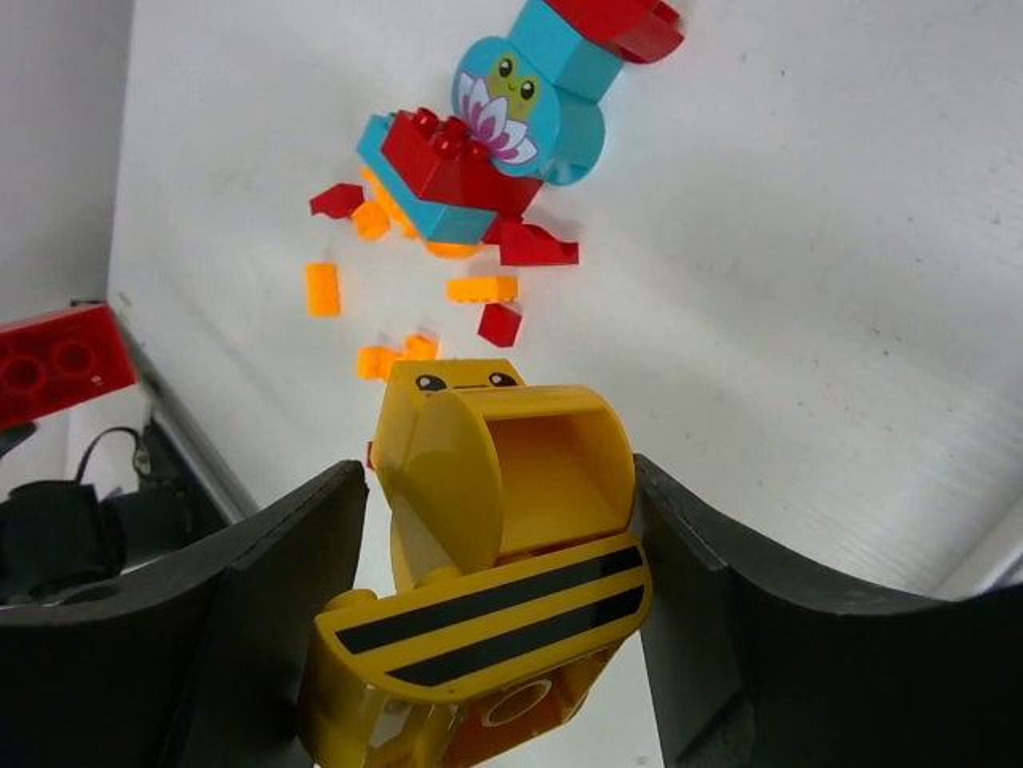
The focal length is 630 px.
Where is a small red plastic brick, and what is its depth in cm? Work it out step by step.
Position in the image: (499, 324)
Opposite edges: (494, 344), (505, 304)
Span in pixels = √((505 − 494)² + (344 − 304)²) = 41 px
Real span ≈ 1.9 cm
Depth = focal length × real span ÷ span in pixels = 630 × 1.9 ÷ 41 = 29.2 cm
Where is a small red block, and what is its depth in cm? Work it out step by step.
Position in the image: (528, 244)
Opposite edges: (499, 244), (577, 244)
Span in pixels = 577 − 499 = 78 px
Real span ≈ 3.4 cm
Depth = focal length × real span ÷ span in pixels = 630 × 3.4 ÷ 78 = 27.5 cm
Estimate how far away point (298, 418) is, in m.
0.43
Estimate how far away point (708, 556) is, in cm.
8.6
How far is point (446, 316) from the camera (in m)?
0.33
